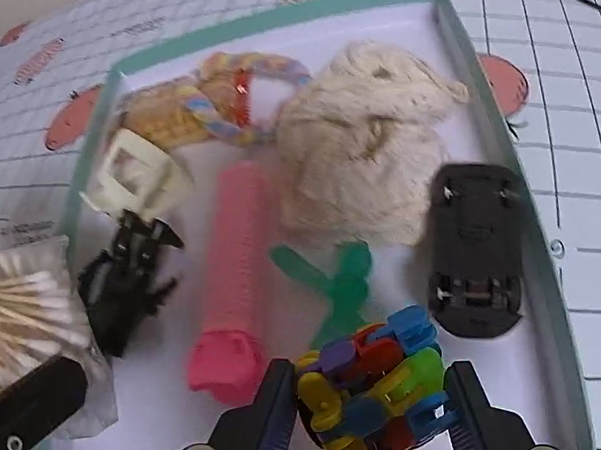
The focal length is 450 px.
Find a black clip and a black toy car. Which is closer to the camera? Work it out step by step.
Black clip: pixel (127, 279), depth ≈ 19.3 cm
Black toy car: pixel (475, 261), depth ≈ 16.7 cm
Comparison: 16.7 < 19.3
Closer to the camera: black toy car
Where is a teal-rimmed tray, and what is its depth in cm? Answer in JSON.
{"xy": [505, 150], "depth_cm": 18.9}
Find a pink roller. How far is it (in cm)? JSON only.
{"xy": [237, 264], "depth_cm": 18.0}
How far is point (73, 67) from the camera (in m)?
0.338
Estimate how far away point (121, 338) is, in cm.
17.8
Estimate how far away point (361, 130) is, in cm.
20.1
